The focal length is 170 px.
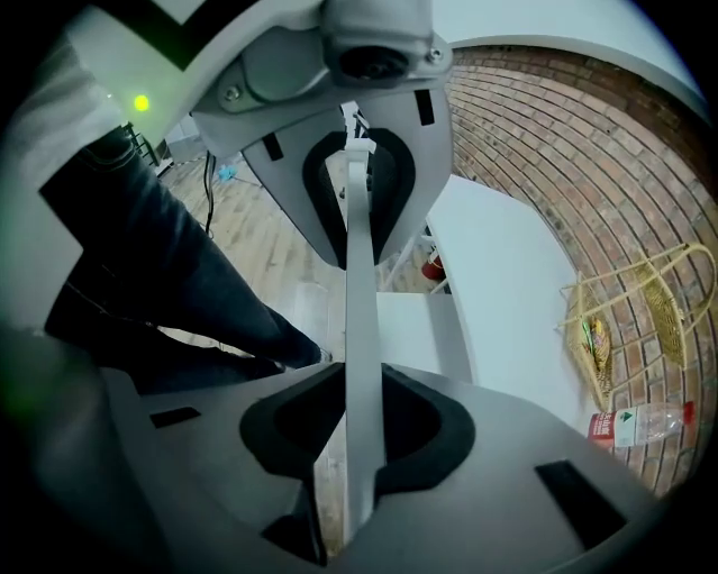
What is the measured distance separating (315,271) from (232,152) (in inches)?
39.31

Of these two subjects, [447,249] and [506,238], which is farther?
[506,238]

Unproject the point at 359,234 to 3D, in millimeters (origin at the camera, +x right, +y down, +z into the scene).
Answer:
(0, -38, 119)

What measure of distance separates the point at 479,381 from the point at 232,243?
4.709ft

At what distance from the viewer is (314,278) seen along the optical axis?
3.320 feet

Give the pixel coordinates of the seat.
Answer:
[417,334]

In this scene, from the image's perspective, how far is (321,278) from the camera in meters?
1.019

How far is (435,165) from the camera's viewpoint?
7.0cm

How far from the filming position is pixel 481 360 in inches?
6.93

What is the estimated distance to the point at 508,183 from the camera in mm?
562

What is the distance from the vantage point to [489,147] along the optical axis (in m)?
0.615

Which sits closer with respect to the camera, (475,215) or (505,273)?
(505,273)

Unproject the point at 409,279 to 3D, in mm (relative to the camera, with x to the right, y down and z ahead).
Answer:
(334, -52, 1102)

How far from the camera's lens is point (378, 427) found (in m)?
0.069

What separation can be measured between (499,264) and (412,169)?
296 millimetres

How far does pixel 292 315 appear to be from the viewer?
35.25 inches

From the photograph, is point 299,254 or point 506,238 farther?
point 299,254

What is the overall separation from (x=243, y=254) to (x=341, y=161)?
152.0 centimetres
